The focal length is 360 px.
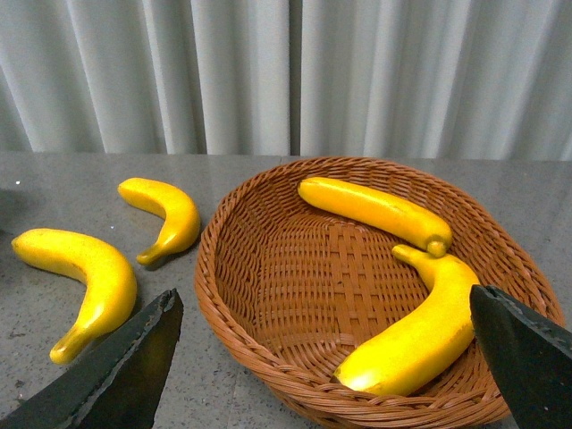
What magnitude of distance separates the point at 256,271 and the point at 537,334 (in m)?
0.267

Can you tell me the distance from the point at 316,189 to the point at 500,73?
42.4 cm

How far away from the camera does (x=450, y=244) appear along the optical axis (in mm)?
351

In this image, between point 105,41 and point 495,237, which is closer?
point 495,237

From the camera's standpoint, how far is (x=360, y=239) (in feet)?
1.262

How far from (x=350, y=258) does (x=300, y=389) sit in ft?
0.646

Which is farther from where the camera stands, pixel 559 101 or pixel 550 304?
pixel 559 101

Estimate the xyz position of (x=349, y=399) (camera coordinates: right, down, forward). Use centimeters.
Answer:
(3.0, 8.7, 17.2)

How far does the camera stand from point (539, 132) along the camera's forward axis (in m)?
0.634

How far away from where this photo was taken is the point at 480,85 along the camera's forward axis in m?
0.601

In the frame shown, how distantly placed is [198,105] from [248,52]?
0.431 feet

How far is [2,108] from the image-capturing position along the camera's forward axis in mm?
639

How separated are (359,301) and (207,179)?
1.096 ft

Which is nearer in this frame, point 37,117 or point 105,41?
point 105,41

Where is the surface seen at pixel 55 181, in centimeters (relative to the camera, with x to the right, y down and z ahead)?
(-35.6, -5.7, 54.5)

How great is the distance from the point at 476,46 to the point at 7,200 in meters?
0.747

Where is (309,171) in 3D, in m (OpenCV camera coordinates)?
(0.027, -0.056, 0.420)

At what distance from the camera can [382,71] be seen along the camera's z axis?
56.8 centimetres

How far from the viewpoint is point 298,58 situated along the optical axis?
585 millimetres

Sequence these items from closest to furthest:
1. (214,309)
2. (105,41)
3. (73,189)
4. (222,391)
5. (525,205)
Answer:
(214,309) < (222,391) < (525,205) < (73,189) < (105,41)

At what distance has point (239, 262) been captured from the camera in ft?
1.027

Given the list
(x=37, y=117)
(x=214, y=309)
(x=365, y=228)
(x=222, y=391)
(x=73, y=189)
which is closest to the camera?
(x=214, y=309)

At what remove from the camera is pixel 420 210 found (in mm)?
362
